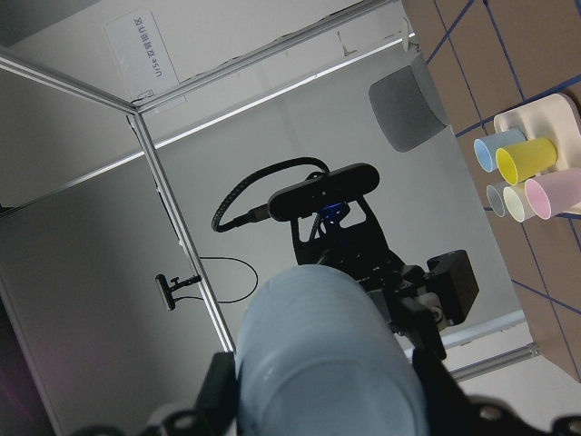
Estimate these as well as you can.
1. I'm wondering how far pixel (247,30) is from pixel (95,390). [feet] Just the number.
7.8
2. depth check: pixel (550,88) beyond pixel (247,30)?
no
3. Need to know the nearer one: pixel (426,107) or pixel (95,390).
pixel (426,107)
4. Give the 3D distance separating pixel (172,198) and pixel (143,379). [feet] Just the number.
5.7
5. Tell me the distance from the camera to pixel (143,379). [feet] Just the number.
8.4
6. From this vantage point, how far off is pixel (543,258)? [feet] Just the number.
3.4
7. How far does the camera sit from pixel (172,198)? [feet] Just the number.
4.3
